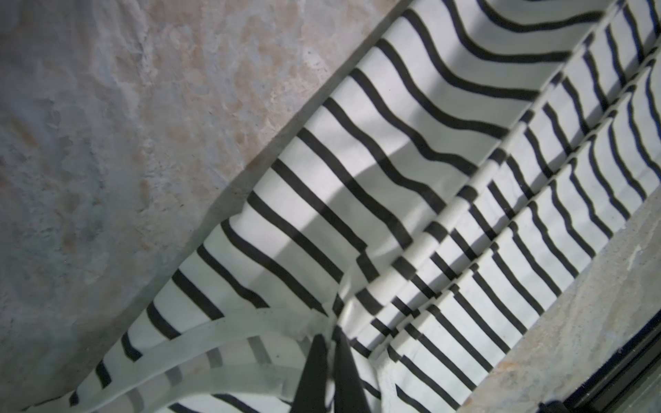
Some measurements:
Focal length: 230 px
Prompt: what's the real distance the spot at pixel column 231, row 61 to the spot at pixel column 258, row 109
Tell me briefly.
Response: ~2.1 cm

Prompt: For this photo, is the spot at pixel column 468, row 314 or the spot at pixel column 181, row 50 closer to the camera? Tell me briefly.
Response: Should be the spot at pixel column 181, row 50.

Prompt: Depth order question: does the spot at pixel column 482, row 389 come after the spot at pixel column 466, row 52 going away from the camera?
Response: Yes

Prompt: What's the depth of the spot at pixel column 464, row 245 in this frame? Tell me briefly.
Response: Estimated at 14.8 cm.

Prompt: Could you estimate how far the spot at pixel column 231, row 61 is from the camera? Answer in a sentence.
Response: It's about 10.5 cm away.

Prompt: What distance separates the spot at pixel column 466, row 52 from the spot at pixel column 464, row 245? Answer in a sentence.
Response: The distance is about 10.2 cm.

Prompt: Camera distance of the spot at pixel column 258, row 109? Tell me briefly.
Response: About 11.1 cm.

